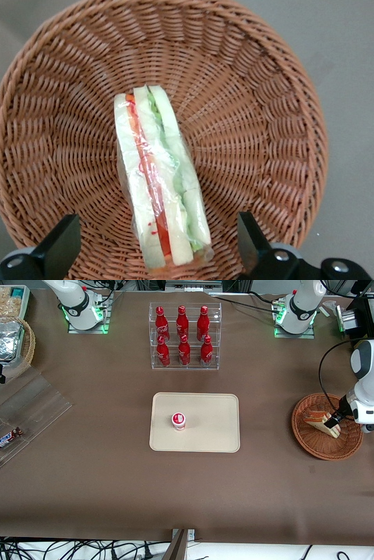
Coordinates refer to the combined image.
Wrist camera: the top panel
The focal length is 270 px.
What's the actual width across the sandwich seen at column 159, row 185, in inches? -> 2.0 inches
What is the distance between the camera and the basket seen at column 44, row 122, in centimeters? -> 26.8 centimeters
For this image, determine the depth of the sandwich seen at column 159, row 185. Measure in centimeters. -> 18.9 centimeters
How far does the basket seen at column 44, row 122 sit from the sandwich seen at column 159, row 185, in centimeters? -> 15.1 centimeters
